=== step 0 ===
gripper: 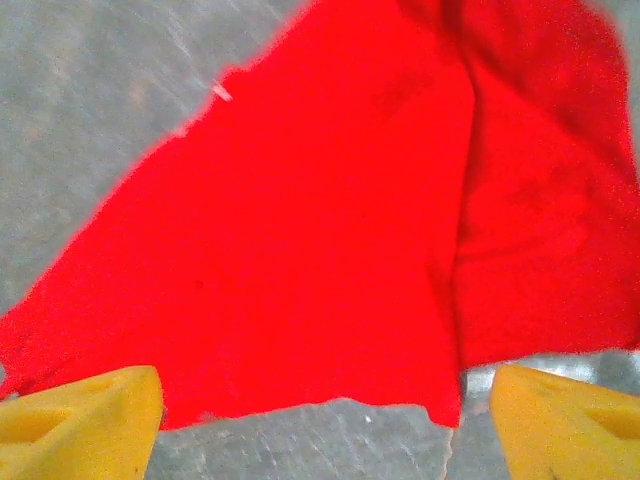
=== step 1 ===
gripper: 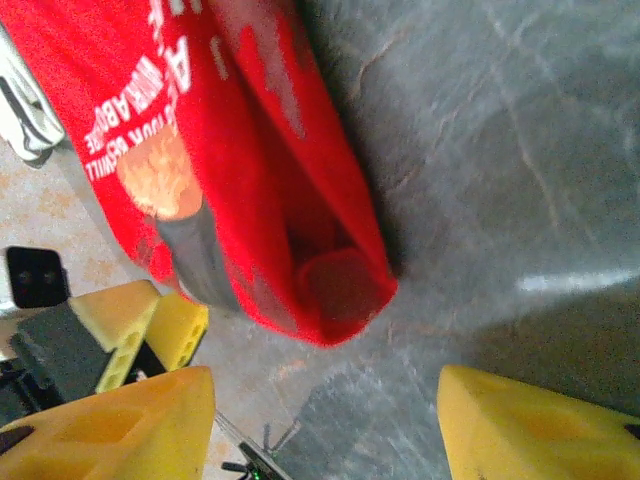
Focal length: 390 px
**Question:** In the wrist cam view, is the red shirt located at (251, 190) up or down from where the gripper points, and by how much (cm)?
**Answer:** 4.6 cm up

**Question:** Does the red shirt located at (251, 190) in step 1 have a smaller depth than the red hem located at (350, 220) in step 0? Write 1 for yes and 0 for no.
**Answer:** 1

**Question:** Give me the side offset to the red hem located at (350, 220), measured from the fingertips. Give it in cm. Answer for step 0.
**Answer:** 1.5 cm to the right

